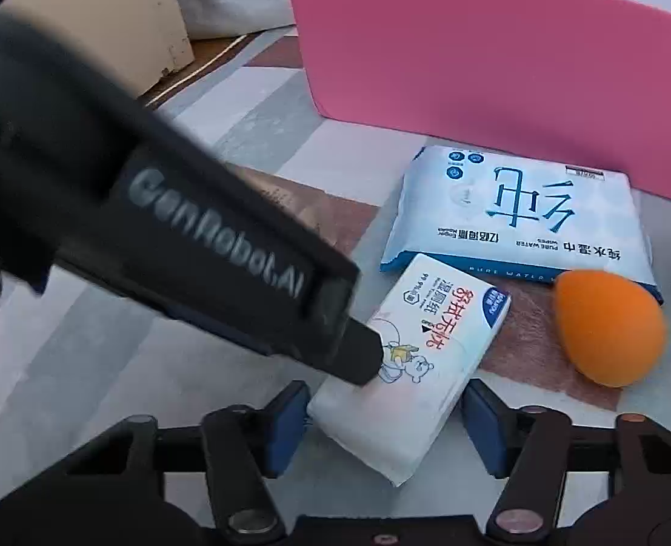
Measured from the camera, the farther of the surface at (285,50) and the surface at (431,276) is the surface at (285,50).
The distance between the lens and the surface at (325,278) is 7.8 cm.
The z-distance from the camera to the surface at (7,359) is 21.0 cm.
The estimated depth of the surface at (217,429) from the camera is 8.9 cm.
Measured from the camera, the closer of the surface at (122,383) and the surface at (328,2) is the surface at (122,383).
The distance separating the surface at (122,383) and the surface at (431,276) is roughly 14.5 cm.
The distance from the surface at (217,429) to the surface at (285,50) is 37.5 cm.
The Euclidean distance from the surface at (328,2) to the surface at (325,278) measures 20.2 cm.
